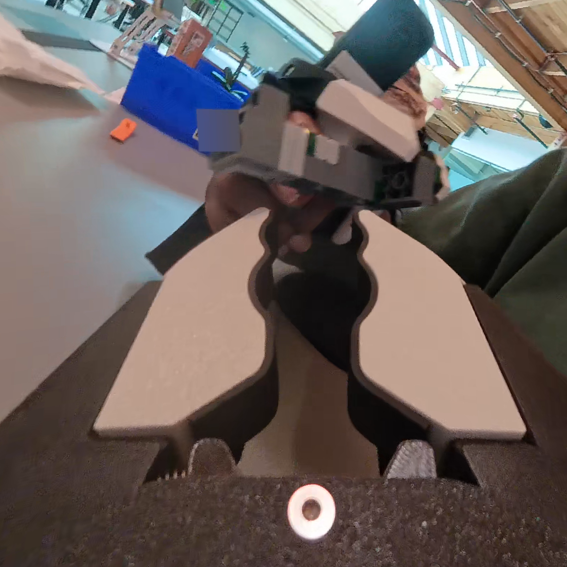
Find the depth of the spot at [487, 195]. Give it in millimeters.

413 millimeters.

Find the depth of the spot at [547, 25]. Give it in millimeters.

4183 millimeters.

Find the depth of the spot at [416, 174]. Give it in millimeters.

132 millimeters.

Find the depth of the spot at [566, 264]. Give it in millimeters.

314 millimeters.

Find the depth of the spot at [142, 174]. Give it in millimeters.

424 millimeters.

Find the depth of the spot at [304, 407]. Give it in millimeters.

266 millimeters.

